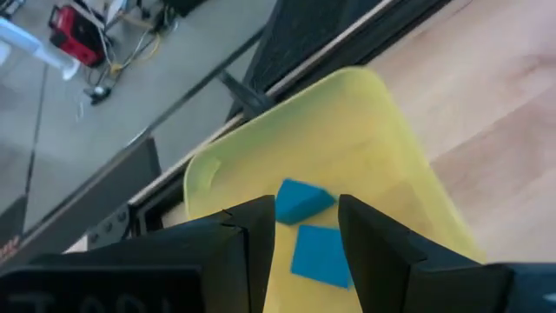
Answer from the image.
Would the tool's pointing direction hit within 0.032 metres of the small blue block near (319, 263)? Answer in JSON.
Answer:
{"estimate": false}
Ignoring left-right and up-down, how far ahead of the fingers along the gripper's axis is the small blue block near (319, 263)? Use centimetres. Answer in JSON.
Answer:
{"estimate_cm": 3.8}
